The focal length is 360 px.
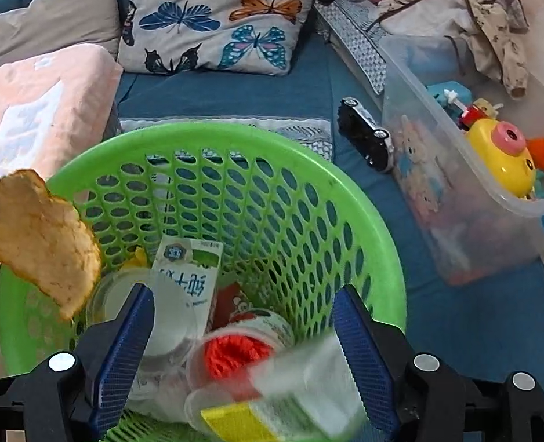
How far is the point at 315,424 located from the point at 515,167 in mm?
409

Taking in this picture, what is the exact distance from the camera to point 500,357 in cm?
46.2

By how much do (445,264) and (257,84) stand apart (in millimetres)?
673

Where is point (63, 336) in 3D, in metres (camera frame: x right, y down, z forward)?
(-0.152, 0.089, 0.222)

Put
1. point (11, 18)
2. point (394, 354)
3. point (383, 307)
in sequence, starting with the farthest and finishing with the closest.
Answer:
1. point (11, 18)
2. point (383, 307)
3. point (394, 354)

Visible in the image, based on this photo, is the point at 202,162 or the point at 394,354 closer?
the point at 394,354

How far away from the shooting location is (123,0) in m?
0.96

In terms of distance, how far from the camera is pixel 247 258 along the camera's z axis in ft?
1.31

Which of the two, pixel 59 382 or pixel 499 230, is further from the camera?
pixel 499 230

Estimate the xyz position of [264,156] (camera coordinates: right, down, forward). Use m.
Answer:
(-0.006, -0.055, 0.303)

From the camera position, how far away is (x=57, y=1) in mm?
854

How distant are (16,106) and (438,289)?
0.70m

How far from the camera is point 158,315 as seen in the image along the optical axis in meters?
0.28

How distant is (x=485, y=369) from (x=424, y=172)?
13.40 inches

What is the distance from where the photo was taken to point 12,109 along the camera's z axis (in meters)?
0.37

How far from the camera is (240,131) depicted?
0.29 m

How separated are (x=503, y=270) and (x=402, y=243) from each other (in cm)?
20.5

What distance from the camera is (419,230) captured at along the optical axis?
23.98 inches

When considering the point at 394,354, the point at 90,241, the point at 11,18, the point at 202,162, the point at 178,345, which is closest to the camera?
the point at 394,354

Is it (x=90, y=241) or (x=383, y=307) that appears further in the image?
(x=383, y=307)

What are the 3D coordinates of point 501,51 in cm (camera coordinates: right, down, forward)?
(44.3, -30.9, 51.5)

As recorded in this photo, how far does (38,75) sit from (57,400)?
54.2 centimetres

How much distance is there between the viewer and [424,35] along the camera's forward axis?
0.60 meters
